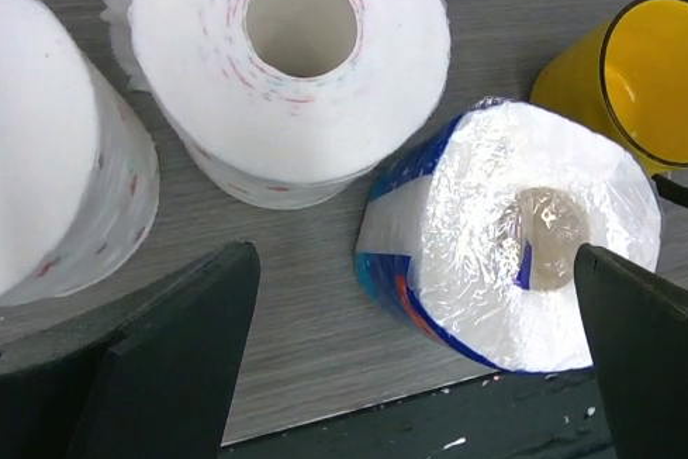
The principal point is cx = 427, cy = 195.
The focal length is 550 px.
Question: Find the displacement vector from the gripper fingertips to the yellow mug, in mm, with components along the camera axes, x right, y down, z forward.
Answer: [140, -88, 184]

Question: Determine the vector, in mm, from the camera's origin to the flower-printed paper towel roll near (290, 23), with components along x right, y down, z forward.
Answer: [-47, -60, 191]

